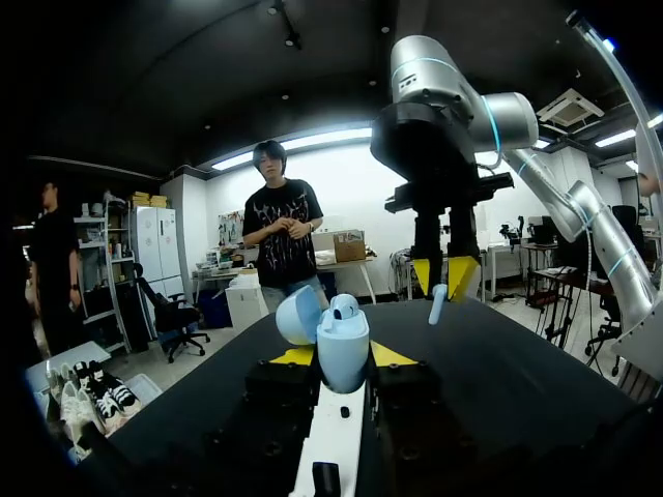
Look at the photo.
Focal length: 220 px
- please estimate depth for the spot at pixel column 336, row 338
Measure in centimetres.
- 8.7 centimetres
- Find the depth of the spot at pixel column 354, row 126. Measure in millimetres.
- 2575 millimetres
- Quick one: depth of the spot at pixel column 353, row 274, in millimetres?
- 3121 millimetres
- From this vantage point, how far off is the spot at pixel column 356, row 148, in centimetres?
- 307.1 centimetres
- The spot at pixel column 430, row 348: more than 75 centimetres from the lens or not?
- no
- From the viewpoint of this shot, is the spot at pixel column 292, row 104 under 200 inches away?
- yes
